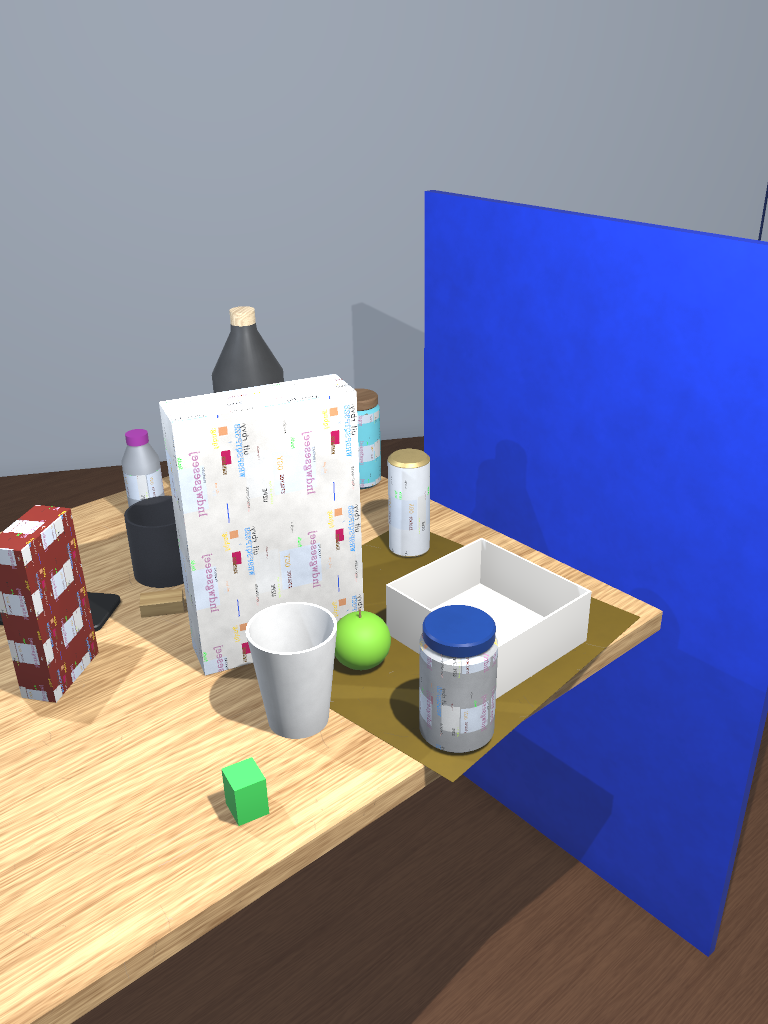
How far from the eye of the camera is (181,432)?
86.3cm

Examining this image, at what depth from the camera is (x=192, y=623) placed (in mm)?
999

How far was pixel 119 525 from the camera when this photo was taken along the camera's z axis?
50.93 inches

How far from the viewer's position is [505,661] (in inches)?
36.82

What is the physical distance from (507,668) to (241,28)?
8.974 feet

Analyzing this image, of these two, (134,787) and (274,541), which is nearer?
(134,787)

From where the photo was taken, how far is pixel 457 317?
1630mm

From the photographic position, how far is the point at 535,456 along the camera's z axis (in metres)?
1.59

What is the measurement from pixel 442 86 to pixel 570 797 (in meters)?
2.45

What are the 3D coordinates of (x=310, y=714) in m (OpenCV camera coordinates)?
(-0.070, 0.193, 0.887)

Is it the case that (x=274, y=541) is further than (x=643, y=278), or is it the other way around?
(x=643, y=278)

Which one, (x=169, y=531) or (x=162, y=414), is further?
(x=169, y=531)

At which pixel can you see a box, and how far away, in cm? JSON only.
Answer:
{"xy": [45, 603], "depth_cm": 91.8}

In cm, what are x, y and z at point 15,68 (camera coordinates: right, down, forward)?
(-115.7, -139.2, 291.9)

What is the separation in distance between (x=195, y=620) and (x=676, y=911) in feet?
3.91

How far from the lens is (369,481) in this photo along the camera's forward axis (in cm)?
137.1

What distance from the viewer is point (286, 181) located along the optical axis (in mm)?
3232

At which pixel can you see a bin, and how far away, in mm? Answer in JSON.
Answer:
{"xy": [501, 597], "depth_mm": 1109}

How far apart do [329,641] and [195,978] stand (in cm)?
109.6
